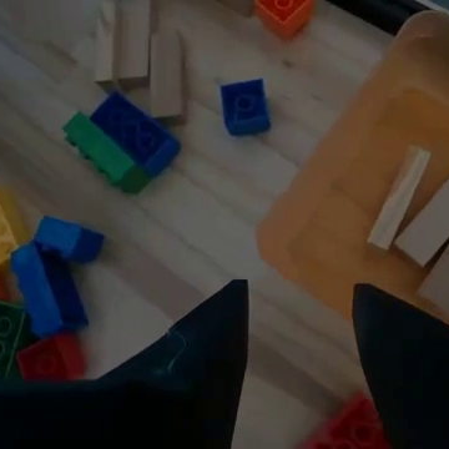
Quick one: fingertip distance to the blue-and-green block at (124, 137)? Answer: 23.4 centimeters
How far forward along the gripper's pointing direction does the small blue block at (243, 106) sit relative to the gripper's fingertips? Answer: 21.4 centimeters
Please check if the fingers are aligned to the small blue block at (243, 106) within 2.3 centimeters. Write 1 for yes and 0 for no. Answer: 0
